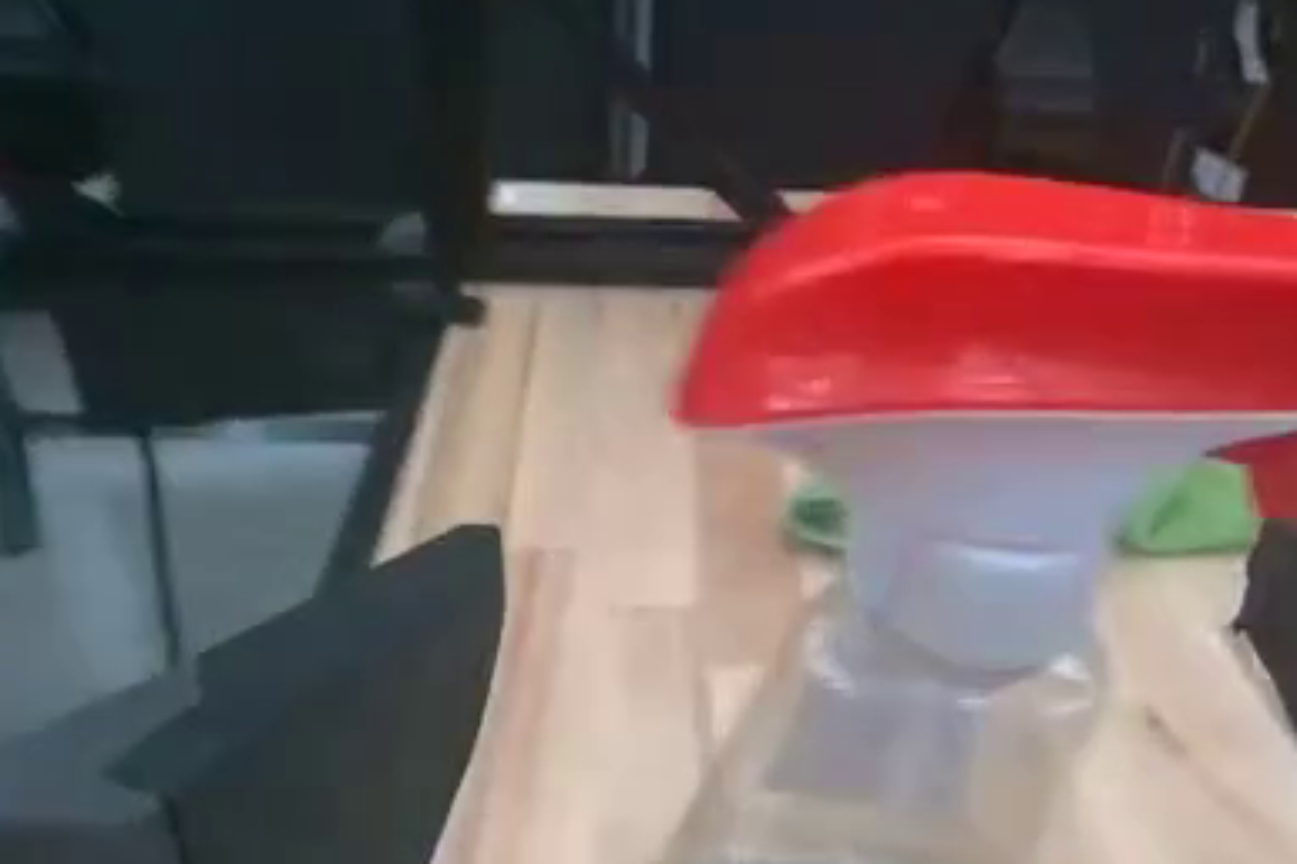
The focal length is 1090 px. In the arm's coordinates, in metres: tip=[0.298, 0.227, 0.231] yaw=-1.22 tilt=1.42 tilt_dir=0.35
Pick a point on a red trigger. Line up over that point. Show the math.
Red trigger: pixel (1090, 304)
Spot straight below the gripper: below the image
Gap right in the image ~ 0.021 m
Gap up in the image ~ 0.018 m
Image right, in the arm's axes = (cos(yaw), sin(yaw)) = (cos(-1.22), sin(-1.22)) = (0.344, -0.939)
Image up, in the arm's axes = (-sin(yaw), cos(yaw)) = (0.939, 0.344)
Move = gap right * image right + gap up * image up = 0.021 * (0.344, -0.939) + 0.018 * (0.939, 0.344) = (0.024, -0.014) m
Goal = tip + move = (0.298, 0.227) + (0.024, -0.014) = (0.322, 0.213) m
Distance to move = sqrt(0.024**2 + (-0.014)**2) = 0.028 m
Already lined up (within 0.02 m)? 0.028 >= 0.02, so no
